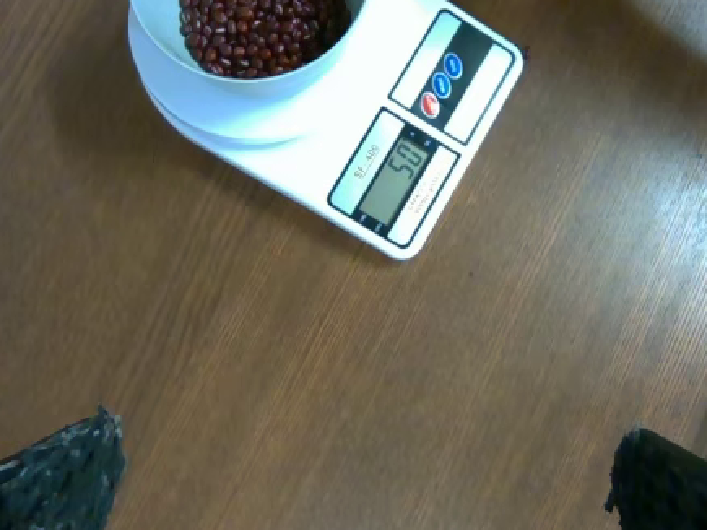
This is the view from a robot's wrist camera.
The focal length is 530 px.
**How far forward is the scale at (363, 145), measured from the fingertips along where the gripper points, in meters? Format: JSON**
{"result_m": 0.241}

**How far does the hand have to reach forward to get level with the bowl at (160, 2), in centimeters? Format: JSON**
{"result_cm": 23.7}

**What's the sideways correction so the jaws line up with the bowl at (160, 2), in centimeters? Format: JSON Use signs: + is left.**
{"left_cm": 11.3}

